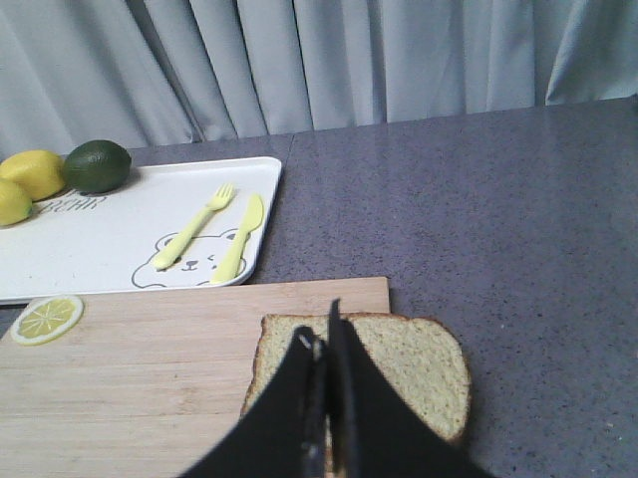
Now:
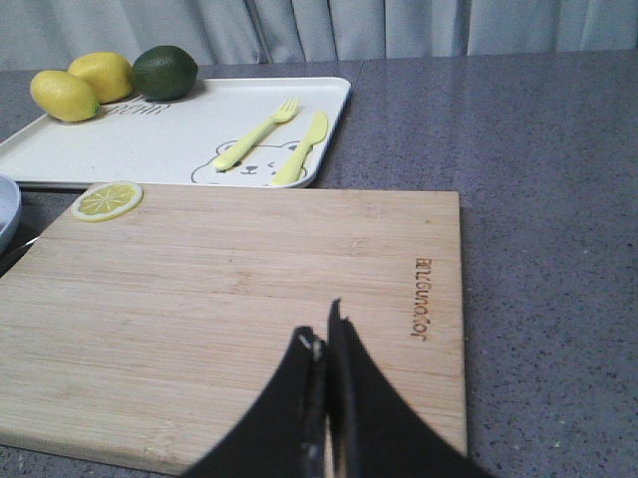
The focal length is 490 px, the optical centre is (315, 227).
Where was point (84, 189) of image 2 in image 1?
[23, 305]
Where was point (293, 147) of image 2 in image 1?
[231, 236]
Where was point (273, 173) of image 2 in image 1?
[214, 267]
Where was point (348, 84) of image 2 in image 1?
[279, 162]
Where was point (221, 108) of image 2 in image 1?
[158, 196]
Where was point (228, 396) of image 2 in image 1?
out of view
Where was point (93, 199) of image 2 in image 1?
[33, 319]
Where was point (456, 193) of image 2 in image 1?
[384, 278]
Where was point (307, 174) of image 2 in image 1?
[246, 266]
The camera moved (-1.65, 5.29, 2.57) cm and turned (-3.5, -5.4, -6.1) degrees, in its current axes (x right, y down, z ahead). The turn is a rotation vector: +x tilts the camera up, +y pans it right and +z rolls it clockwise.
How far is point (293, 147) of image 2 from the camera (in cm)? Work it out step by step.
In image 1: (231, 236)
Lens distortion: small
Without the rotation = (231, 236) rotated by (3.5, 5.4, 6.1) degrees = (279, 200)
Disparity in y = 200 - 147 = 53 px
Pixels from centre = 200 - 227 = -27 px
Depth = (focal length * move down - pixels from centre * move ahead) / disparity = (490 * 5.29 - (-27) * 2.57) / 53 = (2592.1 - (-69.39)) / 53 = 2661.49 / 53 = 50.2 cm
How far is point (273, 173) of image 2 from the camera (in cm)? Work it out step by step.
In image 1: (214, 267)
Lens distortion: small
Without the rotation = (214, 267) rotated by (3.5, 5.4, 6.1) degrees = (259, 228)
Disparity in y = 228 - 173 = 55 px
Pixels from centre = 228 - 227 = 1 px
Depth = (focal length * move down - pixels from centre * move ahead) / disparity = (490 * 5.29 - 1 * 2.57) / 55 = (2592.1 - 2.57) / 55 = 2589.53 / 55 = 47.1 cm
